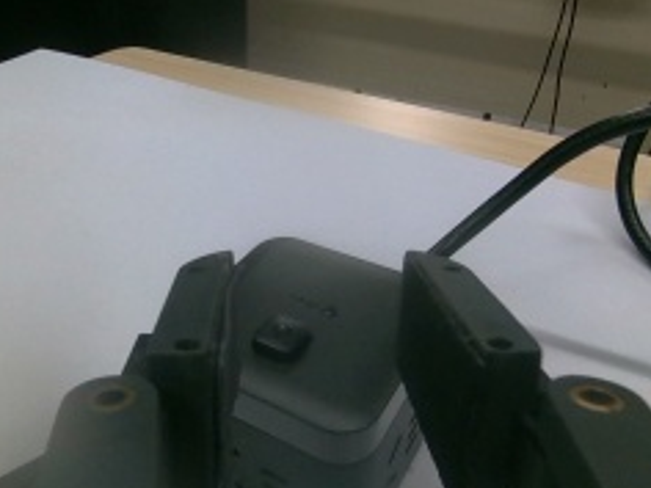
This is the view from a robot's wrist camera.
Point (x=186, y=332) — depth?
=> 8.1 centimetres
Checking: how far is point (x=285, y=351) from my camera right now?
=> 14.1 centimetres
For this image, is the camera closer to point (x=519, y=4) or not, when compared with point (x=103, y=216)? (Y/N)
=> N
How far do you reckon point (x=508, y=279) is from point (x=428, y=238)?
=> 4.2 centimetres
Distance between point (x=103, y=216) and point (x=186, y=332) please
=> 24.1 centimetres
